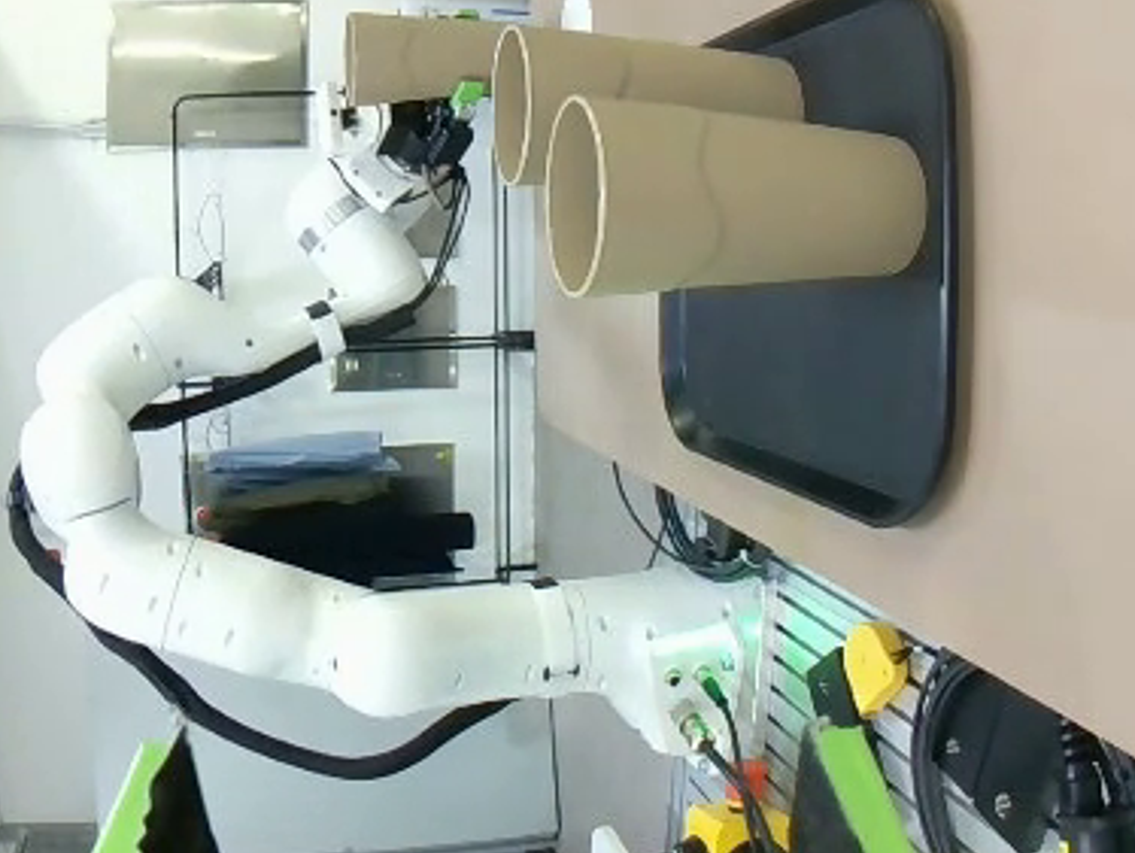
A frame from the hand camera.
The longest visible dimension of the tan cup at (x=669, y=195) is 17.2 cm.
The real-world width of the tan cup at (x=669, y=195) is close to 7.1 cm.
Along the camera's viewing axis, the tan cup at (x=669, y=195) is 42.5 cm out.
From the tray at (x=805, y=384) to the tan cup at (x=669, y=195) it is 20.2 cm.
